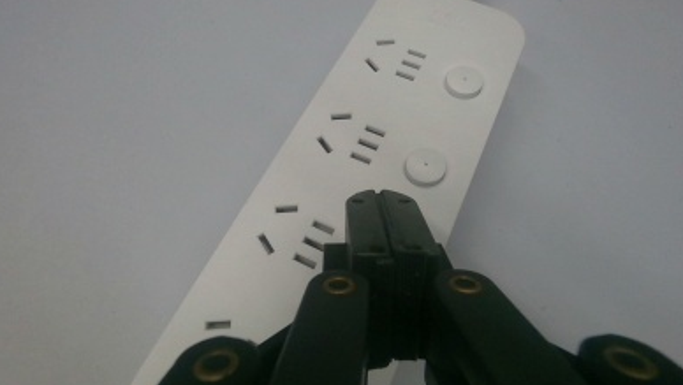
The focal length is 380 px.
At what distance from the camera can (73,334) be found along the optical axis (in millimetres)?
141

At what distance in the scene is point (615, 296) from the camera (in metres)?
0.146

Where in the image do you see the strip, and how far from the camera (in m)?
(351,173), 0.134 m

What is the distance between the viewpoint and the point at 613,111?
0.598ft

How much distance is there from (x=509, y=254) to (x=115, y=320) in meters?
0.156

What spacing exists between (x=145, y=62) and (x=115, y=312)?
127 mm

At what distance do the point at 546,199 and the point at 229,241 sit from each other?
13.0 cm

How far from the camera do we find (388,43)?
15.9 centimetres

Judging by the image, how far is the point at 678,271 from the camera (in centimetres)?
15.0

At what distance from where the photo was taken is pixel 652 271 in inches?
5.91

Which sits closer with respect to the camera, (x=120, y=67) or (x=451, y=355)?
(x=451, y=355)

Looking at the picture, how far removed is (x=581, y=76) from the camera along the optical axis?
0.191 m

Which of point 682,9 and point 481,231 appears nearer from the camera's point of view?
point 481,231

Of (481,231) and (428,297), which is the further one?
(481,231)

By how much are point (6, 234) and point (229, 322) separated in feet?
0.390

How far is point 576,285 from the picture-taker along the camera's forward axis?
0.148 meters

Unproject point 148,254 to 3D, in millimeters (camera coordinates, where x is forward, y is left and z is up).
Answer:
(154, 79, -25)

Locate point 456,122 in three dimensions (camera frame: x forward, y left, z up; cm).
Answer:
(14.2, -4.3, 2.6)
